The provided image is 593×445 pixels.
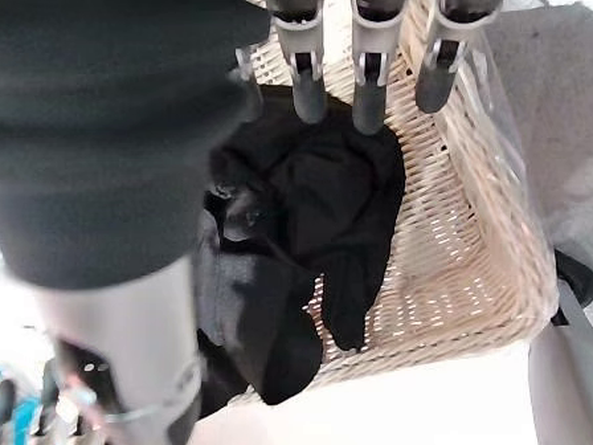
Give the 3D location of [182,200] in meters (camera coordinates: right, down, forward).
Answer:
(-0.017, -0.003, 0.062)

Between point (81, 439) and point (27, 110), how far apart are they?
28.3 cm

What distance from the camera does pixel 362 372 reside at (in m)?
0.285

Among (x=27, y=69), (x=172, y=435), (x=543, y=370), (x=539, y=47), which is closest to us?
(x=27, y=69)

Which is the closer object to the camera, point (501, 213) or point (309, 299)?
point (501, 213)

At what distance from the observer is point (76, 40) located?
45 millimetres

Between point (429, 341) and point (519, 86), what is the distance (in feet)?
1.247

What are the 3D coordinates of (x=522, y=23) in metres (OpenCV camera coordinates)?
(0.259, -0.229, 0.472)

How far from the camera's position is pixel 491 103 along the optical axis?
0.213 metres

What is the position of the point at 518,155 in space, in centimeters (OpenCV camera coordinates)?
(11.5, -3.5, 21.4)

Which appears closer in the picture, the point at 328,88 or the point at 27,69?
the point at 27,69

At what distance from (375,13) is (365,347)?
22.0cm

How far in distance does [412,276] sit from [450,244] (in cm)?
3.8

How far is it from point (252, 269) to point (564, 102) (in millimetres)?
435

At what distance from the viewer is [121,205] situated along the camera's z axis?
0.188 feet

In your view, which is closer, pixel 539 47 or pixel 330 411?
pixel 539 47

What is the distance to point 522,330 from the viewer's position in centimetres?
22.6

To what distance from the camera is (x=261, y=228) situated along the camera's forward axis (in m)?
0.262

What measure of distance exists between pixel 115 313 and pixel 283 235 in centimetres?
20.5

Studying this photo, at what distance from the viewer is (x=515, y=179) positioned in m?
0.212

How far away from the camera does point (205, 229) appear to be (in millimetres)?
269

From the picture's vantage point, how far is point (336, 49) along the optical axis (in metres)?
0.304

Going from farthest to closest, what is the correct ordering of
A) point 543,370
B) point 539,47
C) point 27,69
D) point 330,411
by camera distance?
1. point 330,411
2. point 539,47
3. point 543,370
4. point 27,69
